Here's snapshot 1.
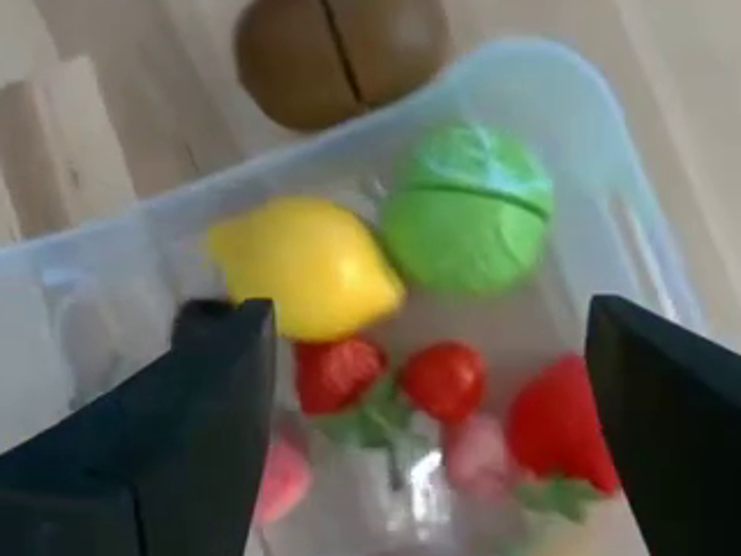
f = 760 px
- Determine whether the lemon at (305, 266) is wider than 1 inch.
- yep
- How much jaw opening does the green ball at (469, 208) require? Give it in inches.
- approximately 1.9 inches
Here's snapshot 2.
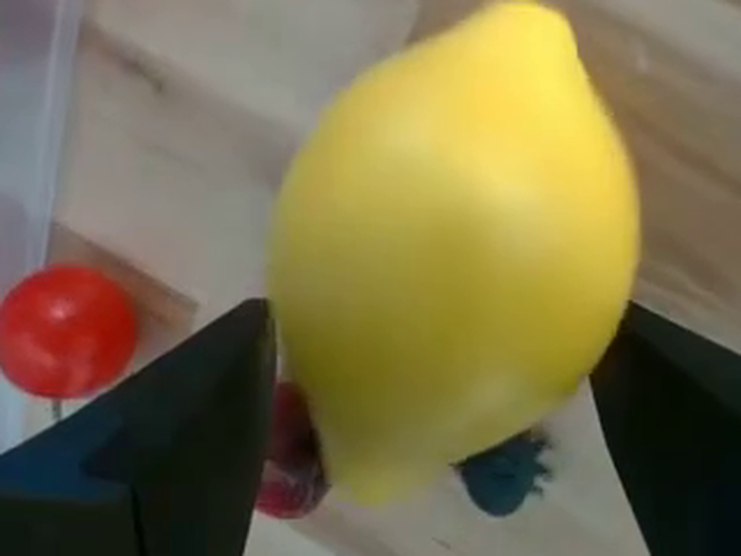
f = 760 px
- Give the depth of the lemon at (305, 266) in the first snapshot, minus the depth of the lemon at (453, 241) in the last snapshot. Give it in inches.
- 5.1 inches
